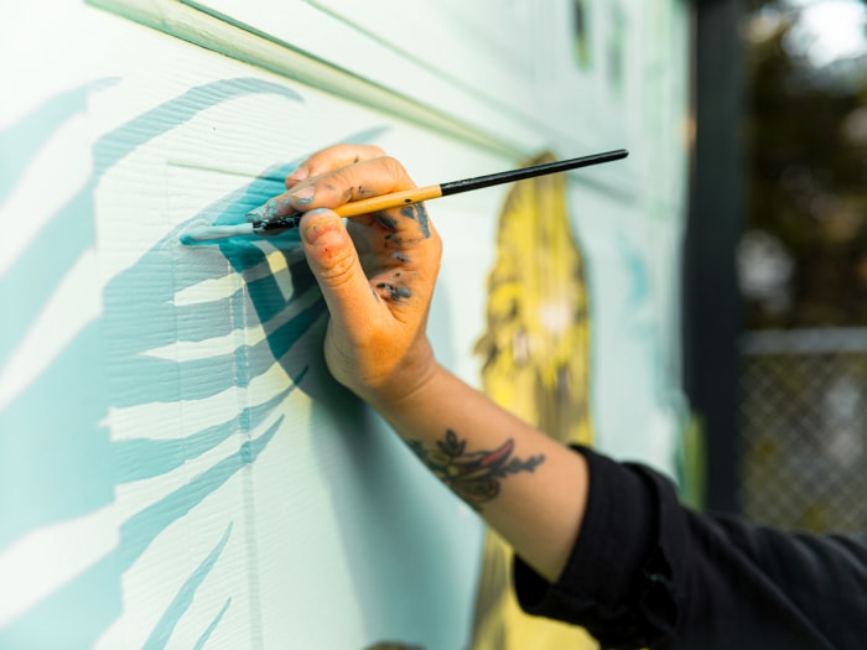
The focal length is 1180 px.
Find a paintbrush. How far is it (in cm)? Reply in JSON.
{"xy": [393, 201], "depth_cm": 45.8}
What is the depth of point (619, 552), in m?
0.585
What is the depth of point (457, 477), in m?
0.561
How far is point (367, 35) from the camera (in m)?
0.556
